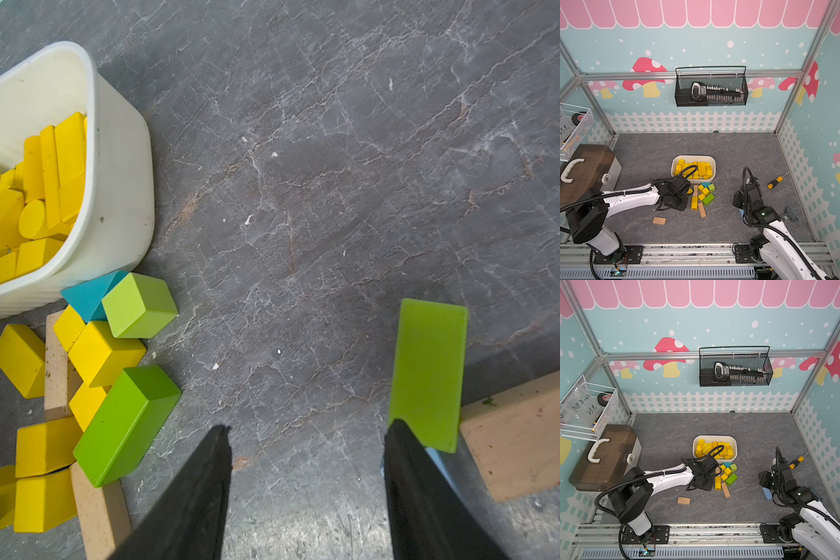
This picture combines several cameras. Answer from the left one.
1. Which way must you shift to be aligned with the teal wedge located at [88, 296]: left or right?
left
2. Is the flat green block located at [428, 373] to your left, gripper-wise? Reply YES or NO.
NO
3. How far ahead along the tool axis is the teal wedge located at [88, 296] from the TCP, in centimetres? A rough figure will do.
13 cm
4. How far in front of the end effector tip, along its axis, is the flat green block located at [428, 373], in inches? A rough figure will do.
2 in
